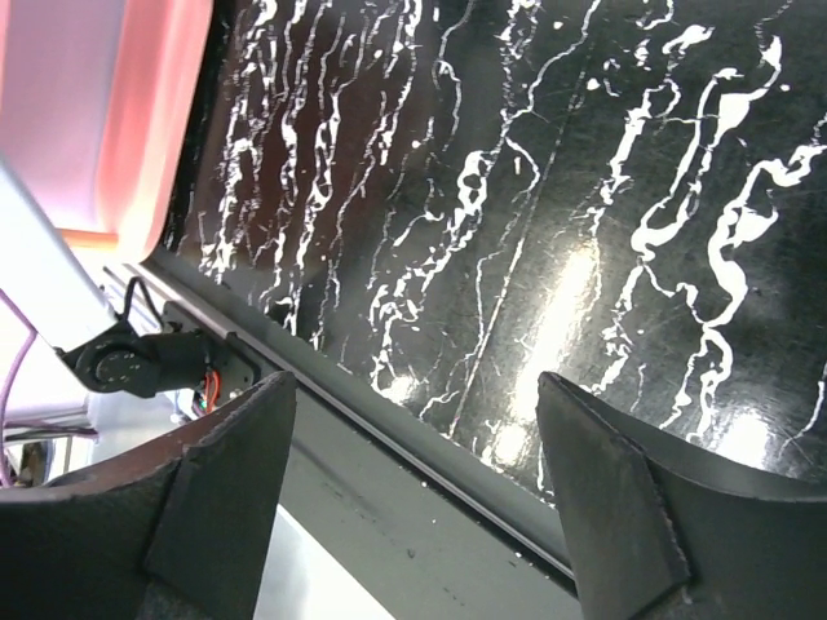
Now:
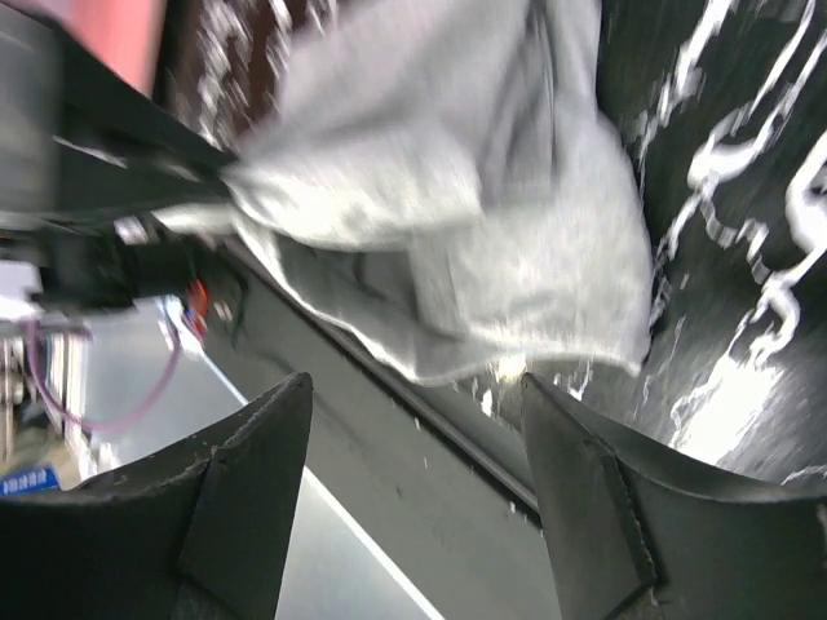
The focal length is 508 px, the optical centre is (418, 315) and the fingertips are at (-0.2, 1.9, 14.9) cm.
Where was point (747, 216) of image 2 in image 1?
[679, 280]
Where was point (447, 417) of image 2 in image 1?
[456, 481]
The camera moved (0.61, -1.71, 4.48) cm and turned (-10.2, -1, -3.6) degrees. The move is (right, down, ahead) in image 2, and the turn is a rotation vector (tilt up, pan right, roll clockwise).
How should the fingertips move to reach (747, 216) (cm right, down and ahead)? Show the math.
Match in image 1: (679, 280)
Lens distortion: small
With the camera's turn undone = (679, 280) rotated by (10.2, 1, 3.6) degrees = (702, 204)
Parallax in x = 702 − 747 = -45 px
Pixels from centre = 702 − 418 = 284 px
Depth = (focal length × move right − pixels from centre × move ahead) ÷ parallax = (508 × 0.61 − 284 × 4.48) ÷ (-45) = (309.88 − 1272.32) ÷ (-45) = -962.44 ÷ (-45) = 21.4 cm
Right of the camera ≈ 14.1 cm
Down from the camera ≈ -4.2 cm
From the fingertips = (right, down, depth) − fingertips = (14.1, -4.2, 21.4) − (-0.2, 1.9, 14.9) = (14.3, -6.1, 6.5) cm
Would the fingertips close on that exact spot? no
